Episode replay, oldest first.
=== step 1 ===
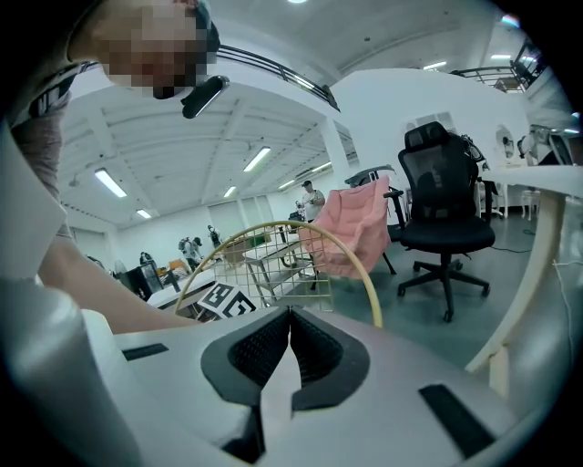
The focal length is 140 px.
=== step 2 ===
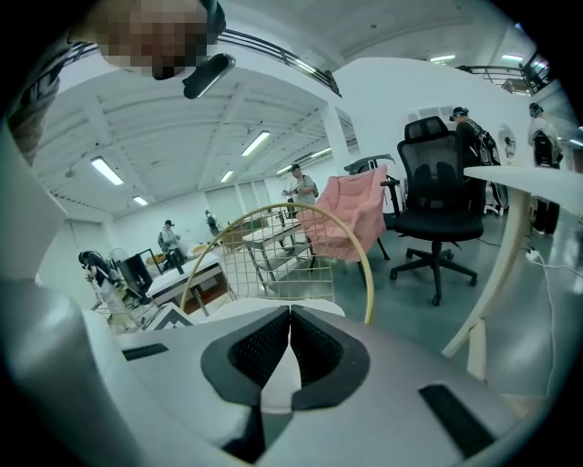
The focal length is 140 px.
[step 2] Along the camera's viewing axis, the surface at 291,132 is 3.27 m out.
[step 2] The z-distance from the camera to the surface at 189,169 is 3.36 m.
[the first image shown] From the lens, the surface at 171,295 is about 0.75 m away.
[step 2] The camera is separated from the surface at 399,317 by 0.61 m.
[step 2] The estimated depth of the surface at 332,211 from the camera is 1.32 m.
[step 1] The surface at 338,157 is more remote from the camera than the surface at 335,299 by 1.28 m.
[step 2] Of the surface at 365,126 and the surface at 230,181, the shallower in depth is the surface at 365,126.
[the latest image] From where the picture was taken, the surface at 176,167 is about 2.86 m away.
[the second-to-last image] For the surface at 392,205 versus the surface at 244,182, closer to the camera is the surface at 392,205.
